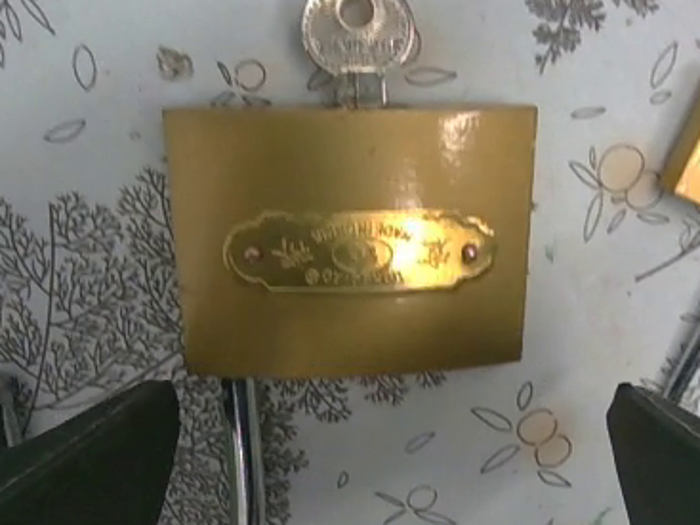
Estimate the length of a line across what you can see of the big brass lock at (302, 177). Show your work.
Real size ~ 6.4 cm
Endpoints: (173, 184), (533, 167)
Apparent size = sqrt((533 - 173)**2 + (184 - 167)**2) = 360 px
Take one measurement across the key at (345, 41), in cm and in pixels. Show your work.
Real size ~ 2.1 cm
Endpoints: (304, 41), (416, 41)
Apparent size = 416 - 304 = 112 px
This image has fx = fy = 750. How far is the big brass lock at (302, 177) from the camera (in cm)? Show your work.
Distance from the camera = focal length * real size / apparent size = 750 * 6.4 / 360 = 13.3 cm
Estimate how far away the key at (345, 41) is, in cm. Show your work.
Distance from the camera = focal length * real size / apparent size = 750 * 2.1 / 112 = 14.1 cm
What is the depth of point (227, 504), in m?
0.168
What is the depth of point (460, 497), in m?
0.176
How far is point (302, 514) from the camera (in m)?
0.171
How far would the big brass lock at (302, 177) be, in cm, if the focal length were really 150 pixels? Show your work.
Distance from the camera = focal length * real size / apparent size = 150 * 6.4 / 360 = 2.7 cm
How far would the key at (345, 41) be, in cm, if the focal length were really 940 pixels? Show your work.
Distance from the camera = focal length * real size / apparent size = 940 * 2.1 / 112 = 17.6 cm
